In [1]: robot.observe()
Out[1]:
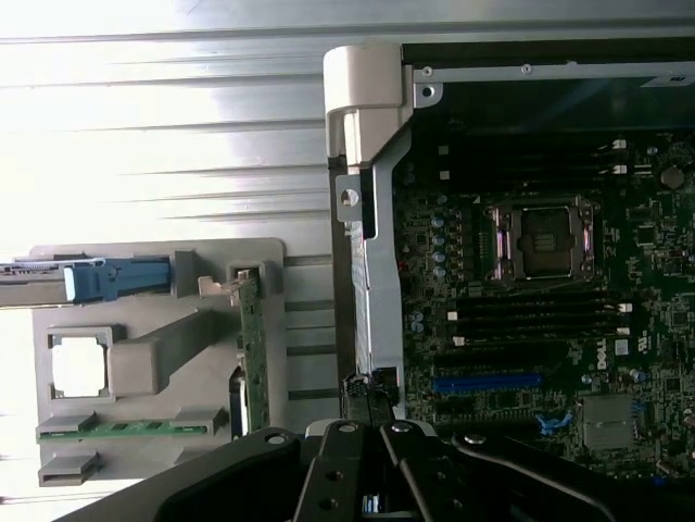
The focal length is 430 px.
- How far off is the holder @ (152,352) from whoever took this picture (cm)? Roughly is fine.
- 23 centimetres
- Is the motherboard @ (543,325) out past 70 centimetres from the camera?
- No
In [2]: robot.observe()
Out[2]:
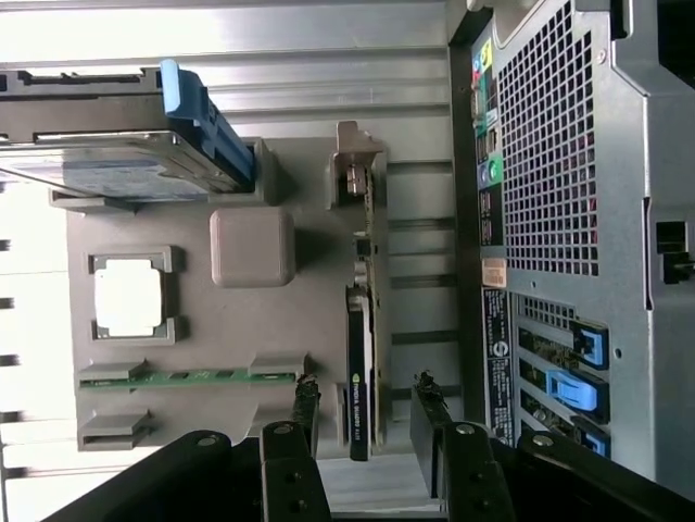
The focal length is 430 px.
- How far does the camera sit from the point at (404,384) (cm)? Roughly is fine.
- 30 centimetres
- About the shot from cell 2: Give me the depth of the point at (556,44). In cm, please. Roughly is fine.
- 18 centimetres
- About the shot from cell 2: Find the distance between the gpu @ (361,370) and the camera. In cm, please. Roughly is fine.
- 22 centimetres
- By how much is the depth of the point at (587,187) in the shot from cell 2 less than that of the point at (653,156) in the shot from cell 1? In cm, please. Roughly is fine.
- 20 centimetres
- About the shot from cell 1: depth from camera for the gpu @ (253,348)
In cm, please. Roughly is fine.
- 32 centimetres
